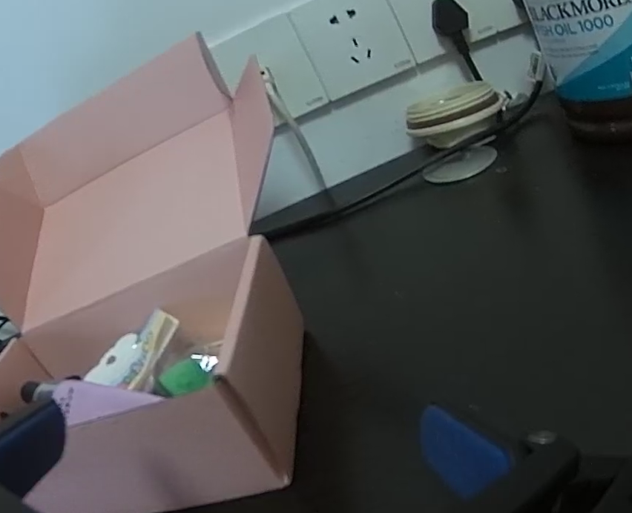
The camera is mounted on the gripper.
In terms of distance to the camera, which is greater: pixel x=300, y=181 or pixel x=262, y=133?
Pixel x=300, y=181 sits farther back.

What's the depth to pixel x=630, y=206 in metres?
About 0.254 meters from the camera.

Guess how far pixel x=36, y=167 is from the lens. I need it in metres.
I'd estimate 0.363 meters.

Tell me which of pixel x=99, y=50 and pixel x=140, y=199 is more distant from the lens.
My answer is pixel x=99, y=50.

